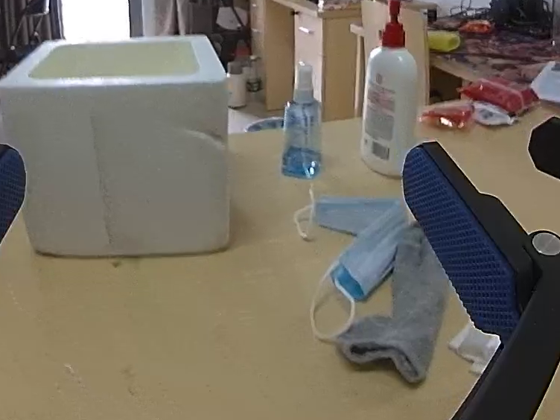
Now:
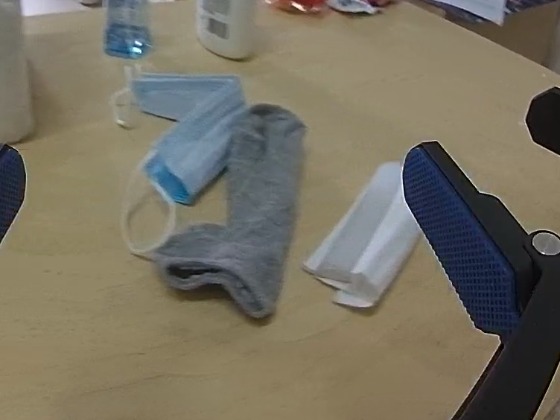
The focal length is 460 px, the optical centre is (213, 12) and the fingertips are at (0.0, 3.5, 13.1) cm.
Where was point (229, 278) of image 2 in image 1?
[395, 353]
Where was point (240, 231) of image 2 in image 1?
[403, 320]
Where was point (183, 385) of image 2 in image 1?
out of view
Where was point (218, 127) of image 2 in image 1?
[387, 240]
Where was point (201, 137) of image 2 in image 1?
[374, 248]
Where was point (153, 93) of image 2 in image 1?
[332, 211]
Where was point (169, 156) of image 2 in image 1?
[350, 264]
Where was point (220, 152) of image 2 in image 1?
[388, 259]
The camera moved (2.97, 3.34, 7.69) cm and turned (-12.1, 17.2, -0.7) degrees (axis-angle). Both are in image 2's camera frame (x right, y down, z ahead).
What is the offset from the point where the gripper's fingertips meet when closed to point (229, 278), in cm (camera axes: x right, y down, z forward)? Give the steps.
Same point in image 1: (395, 353)
Lens distortion: too large to triangulate
Depth by eye: about 18.6 cm
Right of the camera: about 0.8 cm
Down from the camera: about 12.2 cm
Offset = (right, down, depth) - fingertips = (0.8, 12.2, 18.6) - (0.0, 3.5, 13.1) = (0.8, 8.7, 5.5) cm
Between the fingers? no
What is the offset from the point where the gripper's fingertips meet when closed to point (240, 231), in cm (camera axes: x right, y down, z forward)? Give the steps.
Same point in image 1: (403, 320)
Lens distortion: too large to triangulate
Depth by eye: about 22.0 cm
Right of the camera: about 1.4 cm
Down from the camera: about 11.4 cm
Offset = (right, down, depth) - fingertips = (1.4, 11.4, 22.0) - (0.0, 3.5, 13.1) = (1.4, 7.9, 8.9) cm
Between the fingers? no
